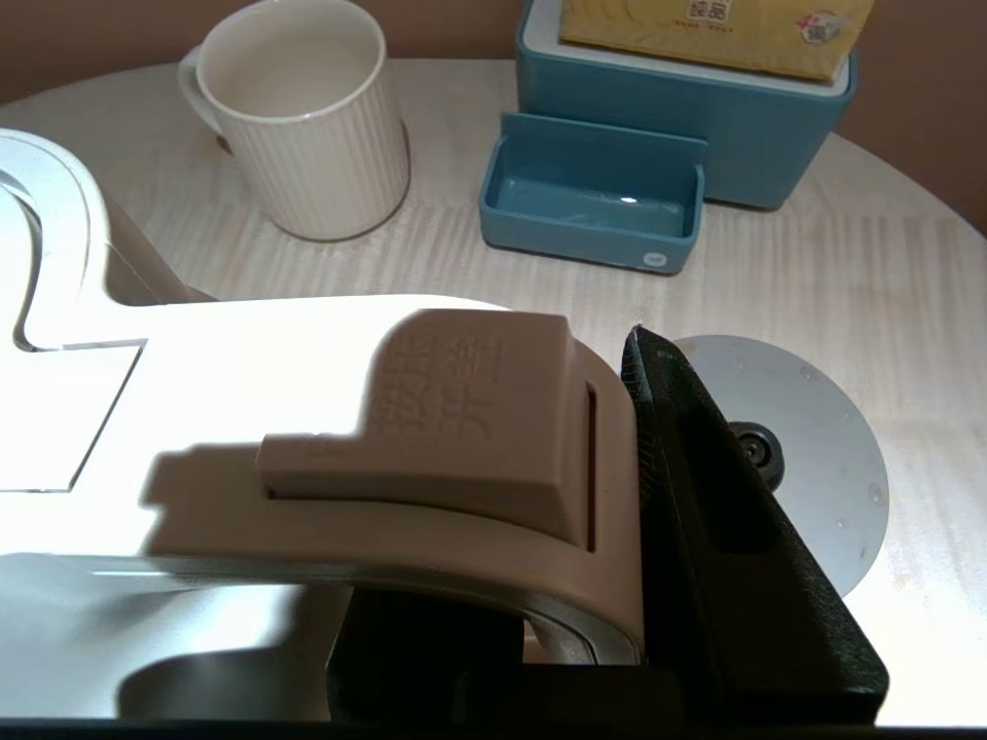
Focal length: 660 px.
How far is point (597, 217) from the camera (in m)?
0.381
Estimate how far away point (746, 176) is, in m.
0.370
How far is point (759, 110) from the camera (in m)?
0.329
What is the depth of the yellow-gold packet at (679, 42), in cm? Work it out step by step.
Real size ≈ 13.6 cm
Edges: (560, 42), (855, 42)
Size in pixels = 855 - 560 = 295 px
Distance = focal length × real size / size in pixels = 660 × 13.6 / 295 = 30.4 cm
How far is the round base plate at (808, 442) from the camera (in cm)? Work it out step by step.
Real size ≈ 12.1 cm
Edges: (738, 336), (879, 549)
Size in pixels = √((879 - 738)² + (549 - 336)²) = 255 px
Distance = focal length × real size / size in pixels = 660 × 12.1 / 255 = 31.3 cm
